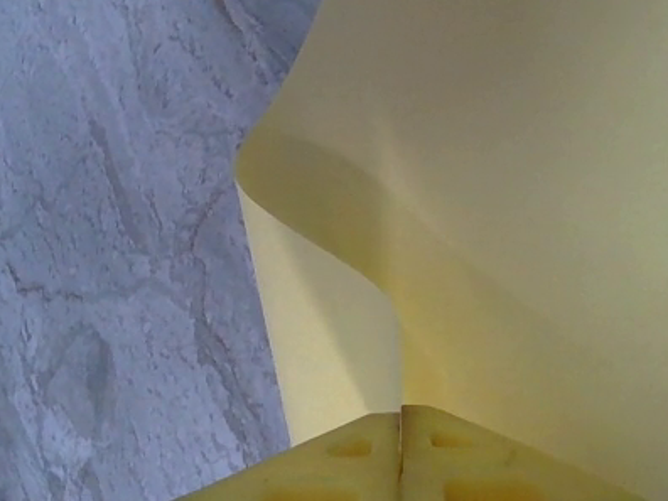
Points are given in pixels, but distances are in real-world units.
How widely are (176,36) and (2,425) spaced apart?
136 mm

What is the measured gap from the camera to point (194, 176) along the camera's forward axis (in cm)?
15.7

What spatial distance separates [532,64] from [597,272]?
0.033 m

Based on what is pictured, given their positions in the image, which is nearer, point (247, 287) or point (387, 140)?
point (387, 140)

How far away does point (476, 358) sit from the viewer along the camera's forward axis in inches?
4.17

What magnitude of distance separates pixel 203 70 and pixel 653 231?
110mm

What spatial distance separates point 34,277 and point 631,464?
0.581 feet

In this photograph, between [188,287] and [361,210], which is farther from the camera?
[188,287]

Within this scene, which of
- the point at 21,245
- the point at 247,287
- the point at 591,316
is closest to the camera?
the point at 591,316

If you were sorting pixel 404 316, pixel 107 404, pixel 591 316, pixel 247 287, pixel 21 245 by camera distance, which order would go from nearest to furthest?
1. pixel 591 316
2. pixel 404 316
3. pixel 247 287
4. pixel 107 404
5. pixel 21 245

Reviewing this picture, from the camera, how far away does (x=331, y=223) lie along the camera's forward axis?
0.126 metres

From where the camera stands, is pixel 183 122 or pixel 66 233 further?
pixel 66 233

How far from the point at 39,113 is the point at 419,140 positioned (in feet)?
0.475

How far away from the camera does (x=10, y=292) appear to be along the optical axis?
217 mm

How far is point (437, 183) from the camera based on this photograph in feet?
0.360

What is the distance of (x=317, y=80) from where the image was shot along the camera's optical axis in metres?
0.130

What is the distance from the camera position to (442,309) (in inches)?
4.32

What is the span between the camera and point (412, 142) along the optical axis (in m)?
0.113

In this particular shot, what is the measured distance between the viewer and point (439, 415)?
0.088 metres

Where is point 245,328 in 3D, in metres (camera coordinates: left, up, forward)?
(0.019, -0.016, 0.145)

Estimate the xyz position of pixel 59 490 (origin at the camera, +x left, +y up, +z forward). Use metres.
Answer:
(0.075, -0.066, 0.194)

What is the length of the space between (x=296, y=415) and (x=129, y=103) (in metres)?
0.096

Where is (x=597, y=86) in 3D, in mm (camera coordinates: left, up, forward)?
(-37, 23, 89)
